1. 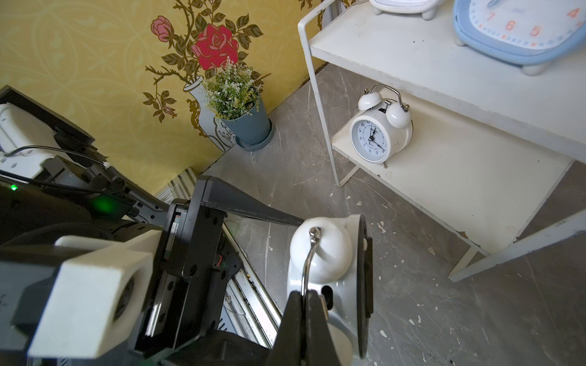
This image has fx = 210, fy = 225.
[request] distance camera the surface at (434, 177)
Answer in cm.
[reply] 31.5
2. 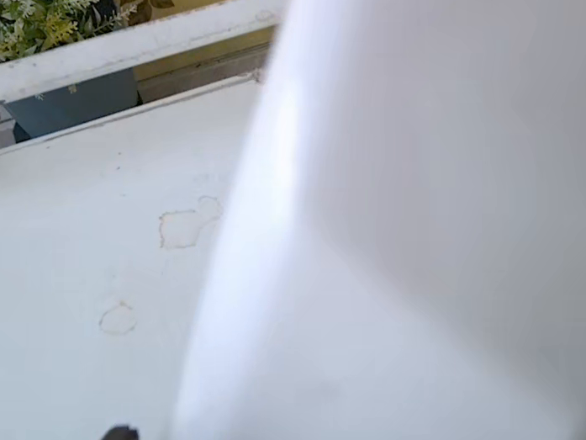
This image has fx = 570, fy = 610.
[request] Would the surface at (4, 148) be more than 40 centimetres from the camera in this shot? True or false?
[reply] False
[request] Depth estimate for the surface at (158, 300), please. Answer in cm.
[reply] 12.9
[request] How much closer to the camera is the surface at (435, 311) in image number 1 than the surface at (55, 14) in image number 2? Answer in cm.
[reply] 8.2
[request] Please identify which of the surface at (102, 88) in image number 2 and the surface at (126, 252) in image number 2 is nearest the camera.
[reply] surface at (126, 252) in image number 2
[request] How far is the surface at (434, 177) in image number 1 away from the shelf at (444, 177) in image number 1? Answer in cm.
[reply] 1.3
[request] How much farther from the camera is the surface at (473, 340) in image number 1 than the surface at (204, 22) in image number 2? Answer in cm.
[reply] 19.5
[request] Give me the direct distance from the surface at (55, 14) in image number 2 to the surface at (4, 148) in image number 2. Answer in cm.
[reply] 34.5
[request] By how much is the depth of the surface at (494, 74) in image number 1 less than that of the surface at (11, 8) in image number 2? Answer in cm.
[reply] 27.9
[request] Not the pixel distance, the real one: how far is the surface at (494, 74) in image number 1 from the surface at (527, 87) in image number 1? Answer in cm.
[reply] 2.4
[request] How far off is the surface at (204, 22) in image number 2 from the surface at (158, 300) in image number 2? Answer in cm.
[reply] 6.5
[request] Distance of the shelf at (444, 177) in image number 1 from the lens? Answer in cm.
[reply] 31.1
